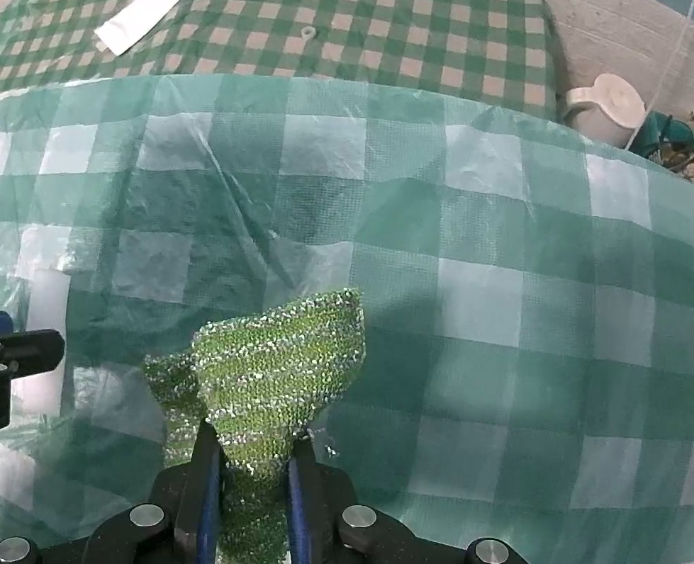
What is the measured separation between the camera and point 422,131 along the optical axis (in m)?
0.181

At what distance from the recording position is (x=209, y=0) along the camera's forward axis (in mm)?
599

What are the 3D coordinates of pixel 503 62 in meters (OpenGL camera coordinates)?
(0.242, 0.317, -0.555)

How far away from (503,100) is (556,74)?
0.391 feet

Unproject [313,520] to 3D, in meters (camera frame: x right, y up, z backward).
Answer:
(-0.004, -0.043, -0.070)

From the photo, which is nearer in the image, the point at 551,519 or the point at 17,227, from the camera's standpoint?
the point at 551,519

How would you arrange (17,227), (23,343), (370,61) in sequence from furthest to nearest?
1. (370,61)
2. (17,227)
3. (23,343)

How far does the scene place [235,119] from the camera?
186 millimetres

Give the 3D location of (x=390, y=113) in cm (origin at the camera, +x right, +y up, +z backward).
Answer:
(2.1, 7.4, -18.3)

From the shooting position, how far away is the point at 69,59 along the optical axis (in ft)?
2.091

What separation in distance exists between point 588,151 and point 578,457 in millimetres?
131

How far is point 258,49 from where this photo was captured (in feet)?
1.929

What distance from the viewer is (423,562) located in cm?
6.1

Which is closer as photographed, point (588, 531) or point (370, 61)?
point (588, 531)

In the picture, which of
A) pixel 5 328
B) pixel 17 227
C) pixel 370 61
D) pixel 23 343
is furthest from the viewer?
pixel 370 61

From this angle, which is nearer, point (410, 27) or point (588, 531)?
point (588, 531)

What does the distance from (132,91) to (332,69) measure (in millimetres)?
443

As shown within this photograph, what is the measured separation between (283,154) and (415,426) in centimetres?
12.2

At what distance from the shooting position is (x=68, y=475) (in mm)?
156

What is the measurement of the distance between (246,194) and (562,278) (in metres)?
0.136

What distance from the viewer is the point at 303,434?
0.101 m

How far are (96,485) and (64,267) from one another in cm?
10.5

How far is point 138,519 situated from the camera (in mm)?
63
